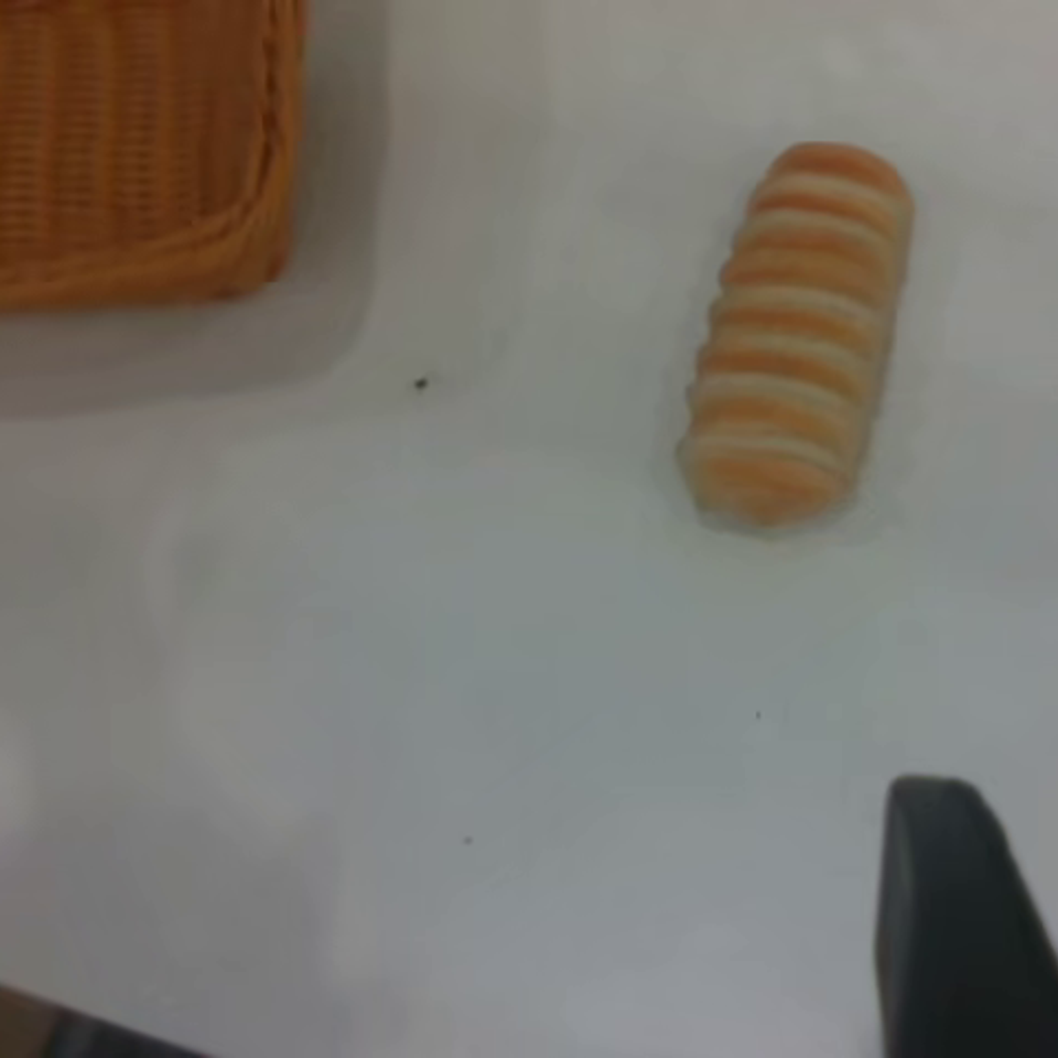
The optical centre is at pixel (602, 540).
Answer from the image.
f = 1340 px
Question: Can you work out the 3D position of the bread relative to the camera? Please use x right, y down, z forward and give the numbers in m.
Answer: (0.060, -0.048, 0.444)

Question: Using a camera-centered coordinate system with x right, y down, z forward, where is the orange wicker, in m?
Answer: (-0.197, -0.156, 0.532)

